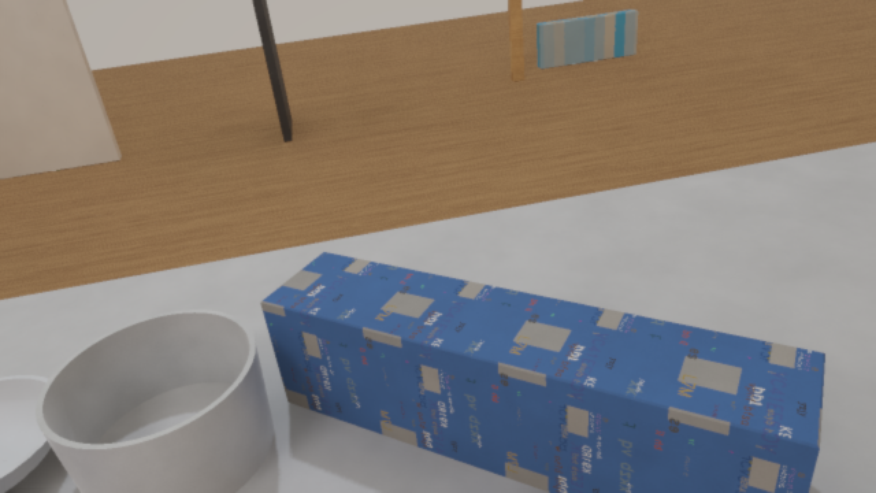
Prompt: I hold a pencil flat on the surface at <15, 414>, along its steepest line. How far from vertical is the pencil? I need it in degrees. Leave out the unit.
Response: 49

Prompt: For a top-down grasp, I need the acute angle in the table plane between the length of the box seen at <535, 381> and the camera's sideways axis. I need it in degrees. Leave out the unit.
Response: 28

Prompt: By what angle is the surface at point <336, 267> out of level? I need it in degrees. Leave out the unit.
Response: 0

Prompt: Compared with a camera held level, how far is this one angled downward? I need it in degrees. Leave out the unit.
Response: 29

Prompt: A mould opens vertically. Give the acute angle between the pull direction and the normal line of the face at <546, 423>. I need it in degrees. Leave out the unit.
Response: 90

